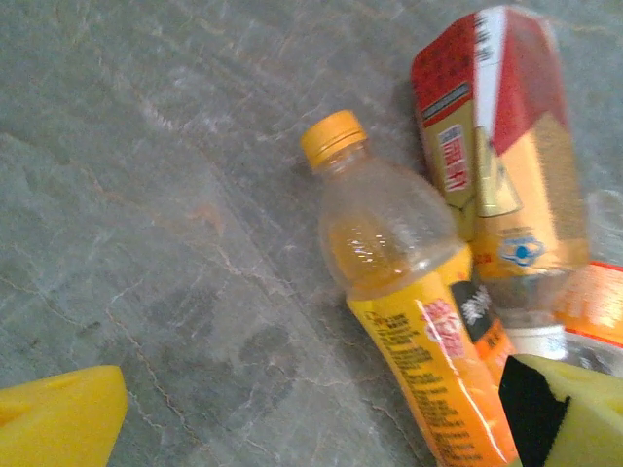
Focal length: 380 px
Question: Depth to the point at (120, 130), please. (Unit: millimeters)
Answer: 190 mm

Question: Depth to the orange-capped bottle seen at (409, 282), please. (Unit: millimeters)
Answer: 157 mm

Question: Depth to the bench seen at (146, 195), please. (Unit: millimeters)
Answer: 188 mm

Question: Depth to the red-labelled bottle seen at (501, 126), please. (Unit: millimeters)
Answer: 185 mm

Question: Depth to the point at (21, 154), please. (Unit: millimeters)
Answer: 175 mm

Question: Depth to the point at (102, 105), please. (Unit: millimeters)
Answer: 190 mm

